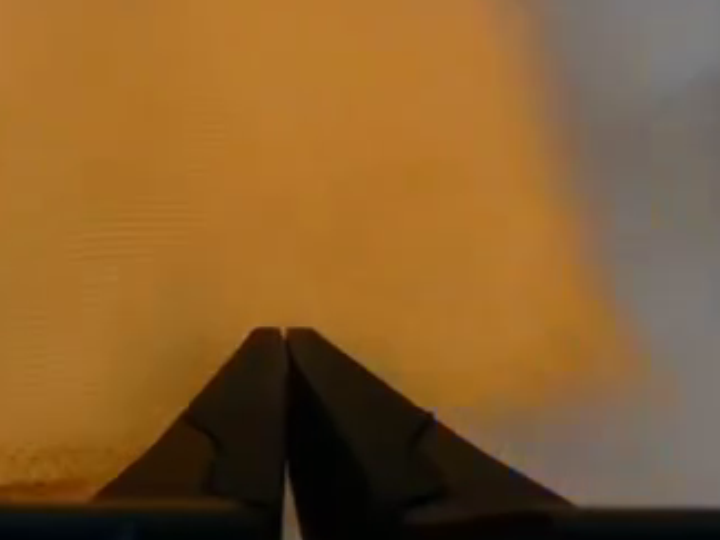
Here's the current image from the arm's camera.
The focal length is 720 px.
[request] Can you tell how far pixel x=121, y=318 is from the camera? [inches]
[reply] 4
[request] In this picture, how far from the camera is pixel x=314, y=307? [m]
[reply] 0.13
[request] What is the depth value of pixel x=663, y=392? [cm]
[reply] 16
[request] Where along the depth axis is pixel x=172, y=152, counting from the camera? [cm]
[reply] 12
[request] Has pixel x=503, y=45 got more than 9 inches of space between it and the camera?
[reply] no
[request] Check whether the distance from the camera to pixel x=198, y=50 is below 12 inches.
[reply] yes
